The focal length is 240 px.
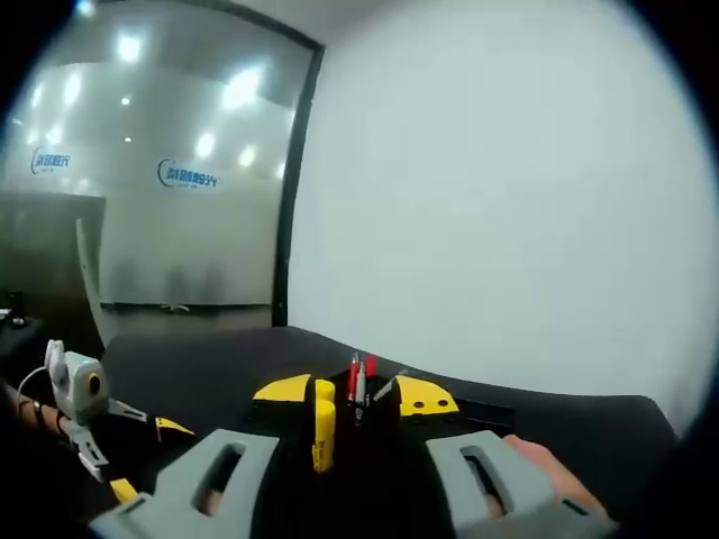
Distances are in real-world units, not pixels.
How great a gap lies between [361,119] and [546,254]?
2.347 feet

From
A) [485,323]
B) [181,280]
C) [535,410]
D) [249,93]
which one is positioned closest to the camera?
[535,410]

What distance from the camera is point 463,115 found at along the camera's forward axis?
480 mm

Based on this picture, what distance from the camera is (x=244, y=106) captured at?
749mm

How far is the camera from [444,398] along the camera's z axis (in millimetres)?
82

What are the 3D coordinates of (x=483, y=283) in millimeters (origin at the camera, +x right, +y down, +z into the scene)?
(273, 33, 463)

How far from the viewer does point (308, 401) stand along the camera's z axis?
0.275 ft

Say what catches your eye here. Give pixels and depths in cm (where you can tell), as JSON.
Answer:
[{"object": "pens", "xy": [362, 382], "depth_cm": 27.9}, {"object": "glue stick", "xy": [324, 432], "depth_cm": 17.3}, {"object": "glass partition", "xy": [169, 168]}]

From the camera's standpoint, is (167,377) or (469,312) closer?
(167,377)

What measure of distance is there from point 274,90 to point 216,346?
1.096 meters

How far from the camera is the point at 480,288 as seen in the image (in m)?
0.467

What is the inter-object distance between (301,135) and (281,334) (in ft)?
2.813

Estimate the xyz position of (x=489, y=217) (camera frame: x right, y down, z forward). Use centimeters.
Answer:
(28.8, -11.2, 45.4)

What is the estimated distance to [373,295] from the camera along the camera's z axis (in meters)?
0.664

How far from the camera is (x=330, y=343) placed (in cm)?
74.1

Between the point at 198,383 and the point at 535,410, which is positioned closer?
the point at 535,410

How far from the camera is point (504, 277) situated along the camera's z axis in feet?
1.410

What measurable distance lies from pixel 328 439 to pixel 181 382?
0.352 m
